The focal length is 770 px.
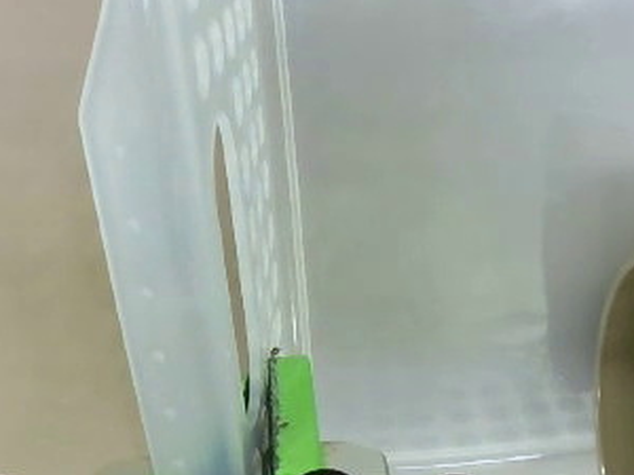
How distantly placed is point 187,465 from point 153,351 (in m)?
0.019

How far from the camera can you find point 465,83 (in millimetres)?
161

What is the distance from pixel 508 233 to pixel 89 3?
10.9cm

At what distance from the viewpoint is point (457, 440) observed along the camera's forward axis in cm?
20.9

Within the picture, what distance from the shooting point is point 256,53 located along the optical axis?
146 mm

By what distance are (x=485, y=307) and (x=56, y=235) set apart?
10.9 cm

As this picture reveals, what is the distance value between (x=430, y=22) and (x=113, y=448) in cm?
14.8

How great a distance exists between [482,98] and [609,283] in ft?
0.218

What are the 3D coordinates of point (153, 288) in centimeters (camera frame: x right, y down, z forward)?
(-2.0, 0.6, 9.1)

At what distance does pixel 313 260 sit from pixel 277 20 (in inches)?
2.40

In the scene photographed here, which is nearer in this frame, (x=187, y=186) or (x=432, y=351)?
(x=187, y=186)

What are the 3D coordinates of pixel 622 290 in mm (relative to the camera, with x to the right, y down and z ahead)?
(75, 14, 179)

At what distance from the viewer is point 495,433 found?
0.209m

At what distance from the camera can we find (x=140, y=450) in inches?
8.26

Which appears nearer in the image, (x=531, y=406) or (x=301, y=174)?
(x=301, y=174)

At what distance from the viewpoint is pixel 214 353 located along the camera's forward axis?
98mm

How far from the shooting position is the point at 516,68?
15.9 cm

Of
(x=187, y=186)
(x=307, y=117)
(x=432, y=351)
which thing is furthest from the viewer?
(x=432, y=351)

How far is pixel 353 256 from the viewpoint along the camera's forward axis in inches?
7.14

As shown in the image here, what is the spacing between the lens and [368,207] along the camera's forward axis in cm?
17.5

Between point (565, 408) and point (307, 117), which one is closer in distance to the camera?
point (307, 117)

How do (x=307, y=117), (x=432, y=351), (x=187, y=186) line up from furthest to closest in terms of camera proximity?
1. (x=432, y=351)
2. (x=307, y=117)
3. (x=187, y=186)

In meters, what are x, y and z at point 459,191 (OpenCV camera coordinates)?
(0.033, -0.010, 0.172)
